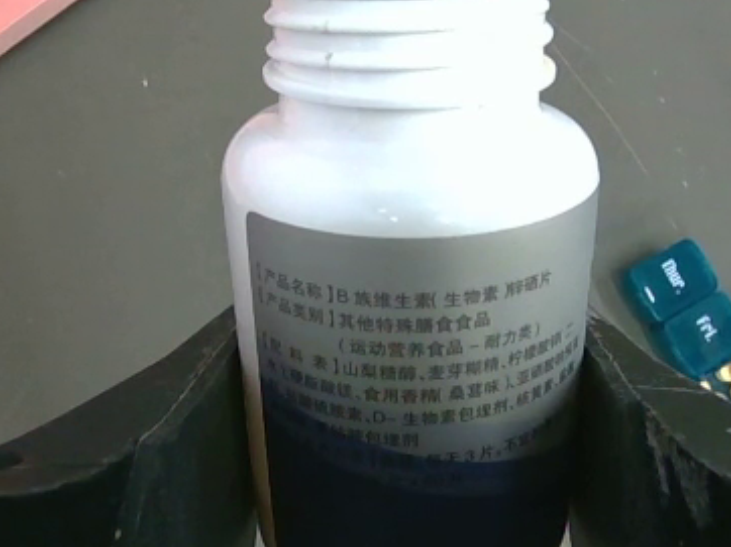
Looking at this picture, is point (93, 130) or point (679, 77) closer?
point (93, 130)

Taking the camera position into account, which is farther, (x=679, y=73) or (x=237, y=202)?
(x=679, y=73)

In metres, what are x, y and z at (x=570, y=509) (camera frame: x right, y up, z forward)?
(0.033, -0.038, 0.128)

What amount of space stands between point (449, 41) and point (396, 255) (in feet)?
0.08

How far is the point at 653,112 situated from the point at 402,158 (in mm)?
361

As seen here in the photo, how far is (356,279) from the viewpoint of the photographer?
0.09m

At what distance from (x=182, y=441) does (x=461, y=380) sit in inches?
1.34

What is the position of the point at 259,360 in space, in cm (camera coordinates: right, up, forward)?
(-1.4, -1.2, 11.0)

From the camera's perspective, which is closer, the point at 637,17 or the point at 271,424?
the point at 271,424

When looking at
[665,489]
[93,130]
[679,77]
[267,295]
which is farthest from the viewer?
[679,77]

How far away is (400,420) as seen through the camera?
3.99 inches

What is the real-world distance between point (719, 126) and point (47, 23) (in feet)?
1.15

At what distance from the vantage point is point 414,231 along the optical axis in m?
0.09

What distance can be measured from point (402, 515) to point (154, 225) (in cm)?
28.2

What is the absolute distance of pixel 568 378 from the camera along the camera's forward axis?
112 mm

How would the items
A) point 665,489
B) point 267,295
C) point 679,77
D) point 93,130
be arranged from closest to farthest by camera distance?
point 665,489 → point 267,295 → point 93,130 → point 679,77

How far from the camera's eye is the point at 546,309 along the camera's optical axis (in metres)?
0.10

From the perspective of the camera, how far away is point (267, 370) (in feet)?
0.36

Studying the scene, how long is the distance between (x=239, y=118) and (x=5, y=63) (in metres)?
0.11

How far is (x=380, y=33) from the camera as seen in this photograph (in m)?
0.09

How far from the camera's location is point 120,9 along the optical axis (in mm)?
384

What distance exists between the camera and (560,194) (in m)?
0.10

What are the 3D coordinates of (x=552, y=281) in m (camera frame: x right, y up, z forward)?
(0.024, -0.001, 0.100)
